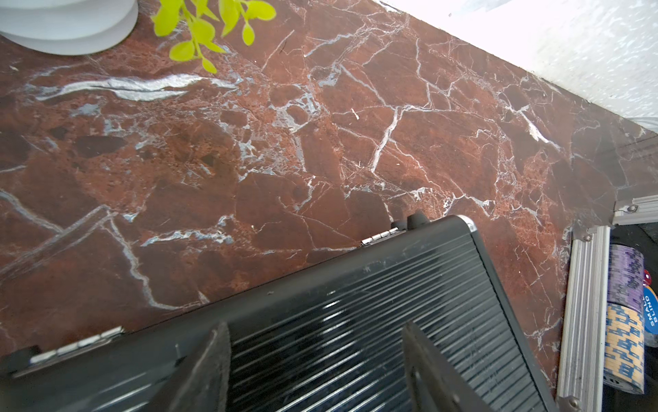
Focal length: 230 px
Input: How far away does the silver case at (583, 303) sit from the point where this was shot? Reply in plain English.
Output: 25.2 cm, roughly.
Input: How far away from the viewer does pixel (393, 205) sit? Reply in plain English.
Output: Depth: 22.1 cm.
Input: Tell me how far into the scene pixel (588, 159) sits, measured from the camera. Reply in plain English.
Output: It's about 35.5 cm away.
